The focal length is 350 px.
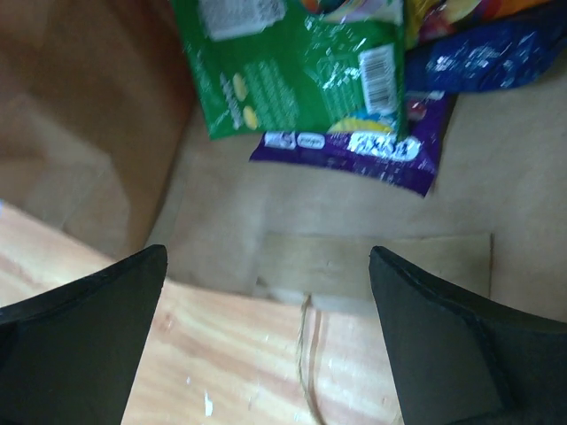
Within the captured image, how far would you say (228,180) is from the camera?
27.3 centimetres

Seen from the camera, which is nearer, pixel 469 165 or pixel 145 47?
pixel 469 165

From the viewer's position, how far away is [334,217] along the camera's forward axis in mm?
239

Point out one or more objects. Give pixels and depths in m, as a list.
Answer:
- blue chip bag [483,53]: 0.175 m
- green packet [292,71]: 0.212 m
- purple packet [354,150]: 0.229 m

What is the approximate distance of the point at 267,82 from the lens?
0.227m

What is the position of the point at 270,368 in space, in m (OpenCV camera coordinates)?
(-0.008, 0.117, 0.254)

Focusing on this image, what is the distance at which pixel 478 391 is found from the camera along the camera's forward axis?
69mm

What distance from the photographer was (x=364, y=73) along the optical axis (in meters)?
0.194

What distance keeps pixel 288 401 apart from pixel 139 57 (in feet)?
0.890

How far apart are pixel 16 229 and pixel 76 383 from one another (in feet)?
1.737

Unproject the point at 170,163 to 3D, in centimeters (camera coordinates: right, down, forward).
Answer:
(-8.6, -3.6, 26.7)

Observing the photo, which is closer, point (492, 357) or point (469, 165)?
point (492, 357)

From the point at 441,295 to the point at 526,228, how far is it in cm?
12.6

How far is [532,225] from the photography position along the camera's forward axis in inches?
7.07

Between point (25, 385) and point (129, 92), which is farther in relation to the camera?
point (129, 92)

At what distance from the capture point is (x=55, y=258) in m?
0.429

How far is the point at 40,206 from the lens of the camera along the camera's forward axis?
179 mm

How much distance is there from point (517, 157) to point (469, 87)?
4.6cm
